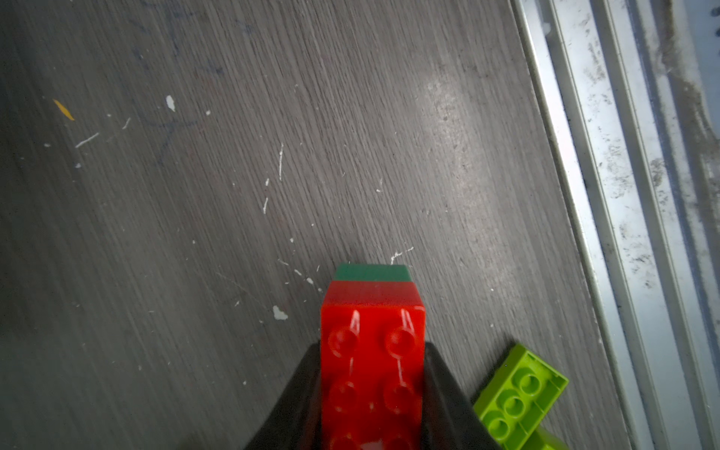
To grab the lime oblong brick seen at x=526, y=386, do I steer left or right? Right.
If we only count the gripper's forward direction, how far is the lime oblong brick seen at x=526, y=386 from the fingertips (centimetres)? 3.3cm.
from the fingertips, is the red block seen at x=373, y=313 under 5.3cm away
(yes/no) Yes.
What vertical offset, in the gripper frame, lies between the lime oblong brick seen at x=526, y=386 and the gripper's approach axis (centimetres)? 7.2cm down.
